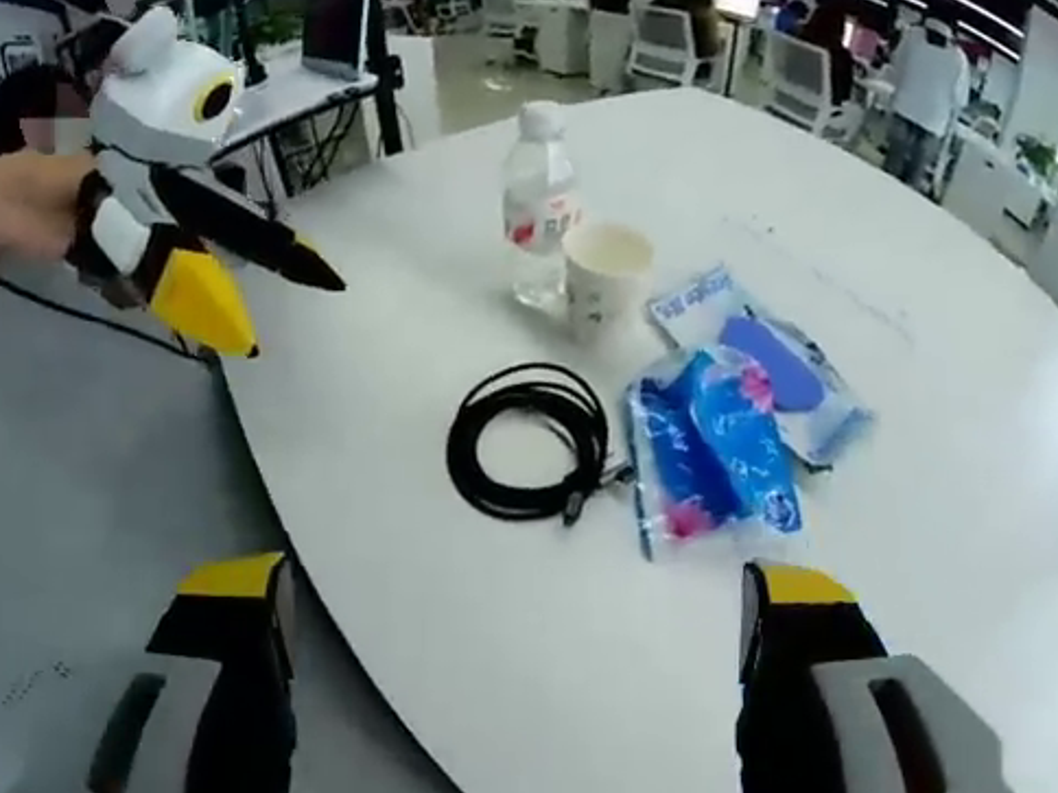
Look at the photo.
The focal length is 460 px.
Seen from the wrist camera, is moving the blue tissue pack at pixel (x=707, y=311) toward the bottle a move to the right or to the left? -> Left
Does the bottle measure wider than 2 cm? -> Yes
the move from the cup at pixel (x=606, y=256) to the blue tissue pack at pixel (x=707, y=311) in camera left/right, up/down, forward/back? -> 10.2 cm right, then 3.5 cm down, then 4.3 cm forward
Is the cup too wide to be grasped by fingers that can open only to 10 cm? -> No
